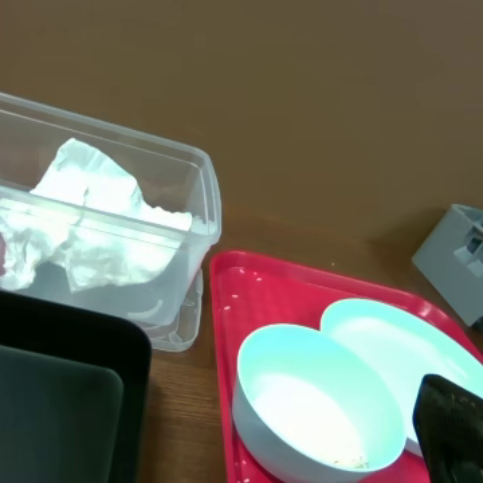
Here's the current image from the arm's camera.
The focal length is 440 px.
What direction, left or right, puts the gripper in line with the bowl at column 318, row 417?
Right
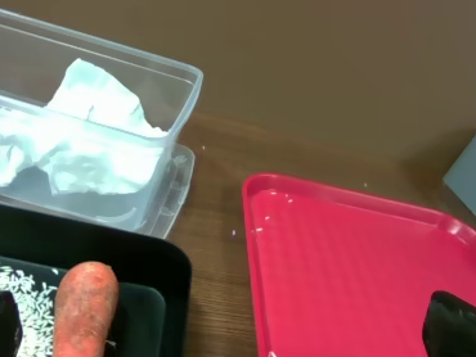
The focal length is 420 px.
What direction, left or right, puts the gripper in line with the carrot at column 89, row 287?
Left
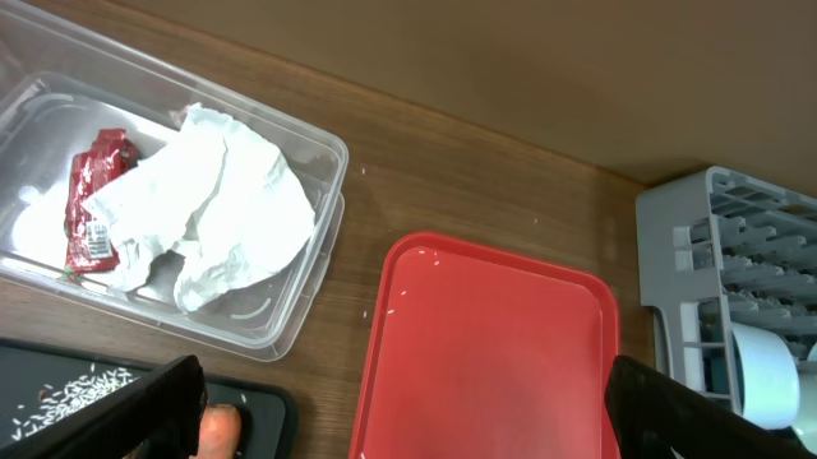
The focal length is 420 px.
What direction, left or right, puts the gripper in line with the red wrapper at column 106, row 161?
Left
